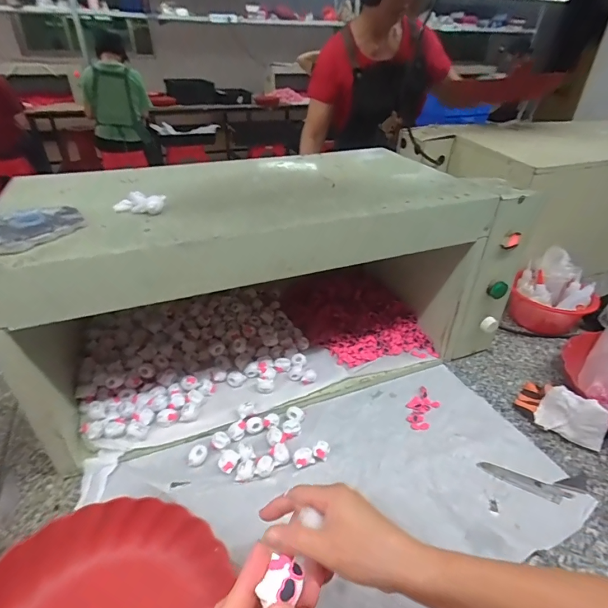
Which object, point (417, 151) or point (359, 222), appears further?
point (417, 151)

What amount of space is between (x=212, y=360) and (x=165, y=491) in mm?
217

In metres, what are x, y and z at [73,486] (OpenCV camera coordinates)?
(-0.281, 0.222, 0.464)

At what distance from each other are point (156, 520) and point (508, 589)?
32.4 centimetres

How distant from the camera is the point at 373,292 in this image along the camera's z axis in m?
0.721

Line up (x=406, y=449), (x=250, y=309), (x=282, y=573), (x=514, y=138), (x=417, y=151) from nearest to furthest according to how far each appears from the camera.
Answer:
(x=282, y=573), (x=406, y=449), (x=250, y=309), (x=417, y=151), (x=514, y=138)

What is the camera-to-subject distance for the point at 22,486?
1.520ft

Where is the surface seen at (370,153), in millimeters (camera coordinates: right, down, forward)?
(121, -274, 691)

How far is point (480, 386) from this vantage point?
0.614 m

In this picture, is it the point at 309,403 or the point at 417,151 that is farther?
the point at 417,151

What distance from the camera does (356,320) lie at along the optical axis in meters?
0.690

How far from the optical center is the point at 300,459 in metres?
0.483

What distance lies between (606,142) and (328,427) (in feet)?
2.988

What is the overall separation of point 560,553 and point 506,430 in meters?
0.160

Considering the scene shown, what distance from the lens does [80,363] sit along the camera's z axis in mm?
570

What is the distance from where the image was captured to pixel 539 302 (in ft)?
2.254

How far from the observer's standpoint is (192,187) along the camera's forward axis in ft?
1.693

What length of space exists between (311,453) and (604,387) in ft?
1.472

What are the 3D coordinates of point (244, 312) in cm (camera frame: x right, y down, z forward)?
(-10.6, 1.5, 68.5)

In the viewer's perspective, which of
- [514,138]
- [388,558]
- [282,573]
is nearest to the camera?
[282,573]

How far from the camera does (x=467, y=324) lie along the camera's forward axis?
0.632 m

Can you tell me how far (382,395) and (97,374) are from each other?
420mm
